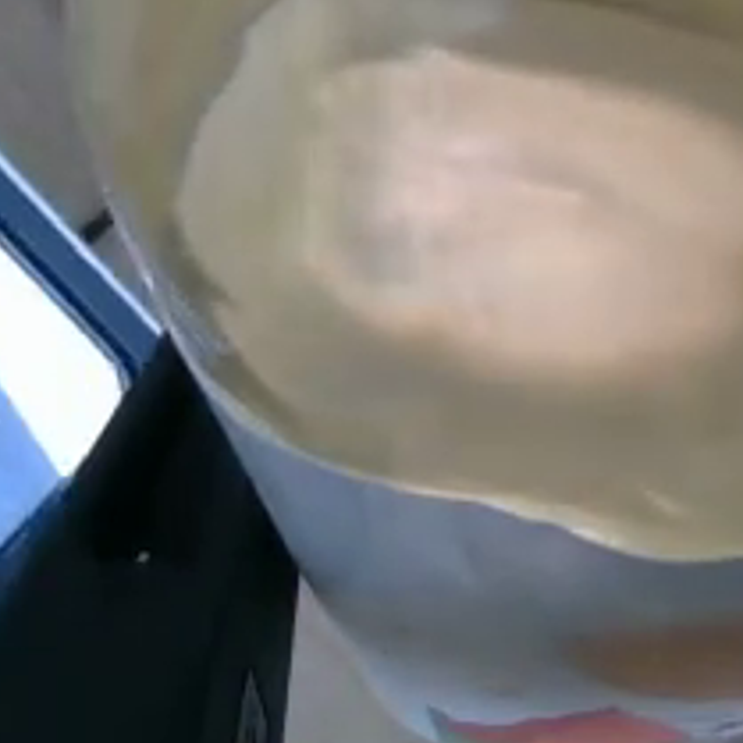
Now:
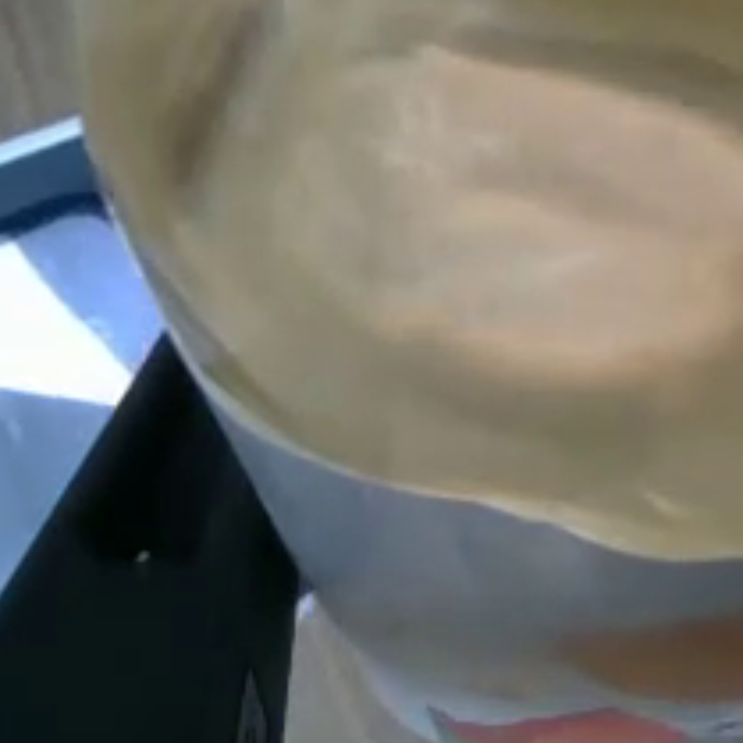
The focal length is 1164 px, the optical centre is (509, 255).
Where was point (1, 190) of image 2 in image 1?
out of view
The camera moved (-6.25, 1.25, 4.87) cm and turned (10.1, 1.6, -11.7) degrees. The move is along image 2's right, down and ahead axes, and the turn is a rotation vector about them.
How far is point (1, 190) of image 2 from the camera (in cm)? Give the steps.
Match in image 1: out of view, so can't triangulate
Depth ≈ 20.8 cm
